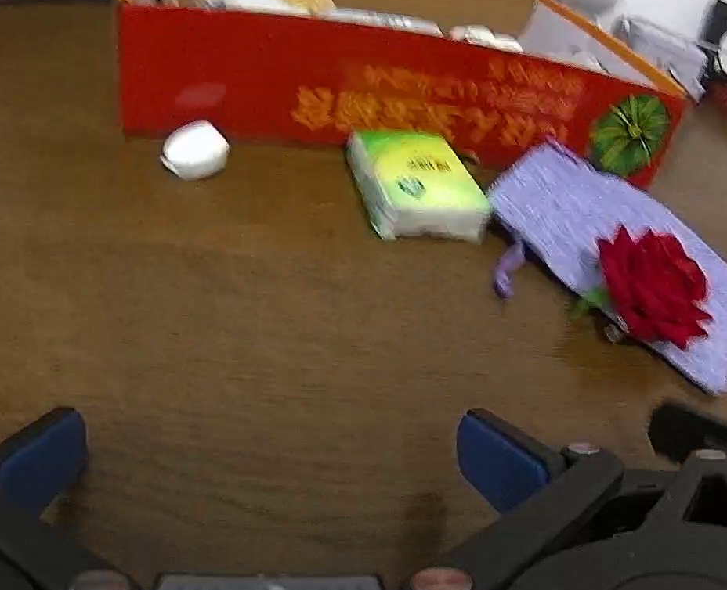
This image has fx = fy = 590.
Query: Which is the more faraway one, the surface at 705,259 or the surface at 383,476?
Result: The surface at 705,259.
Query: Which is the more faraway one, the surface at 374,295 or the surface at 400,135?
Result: The surface at 400,135.
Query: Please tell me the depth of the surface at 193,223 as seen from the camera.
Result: 9.0 inches.
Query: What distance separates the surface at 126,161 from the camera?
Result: 9.9 inches.
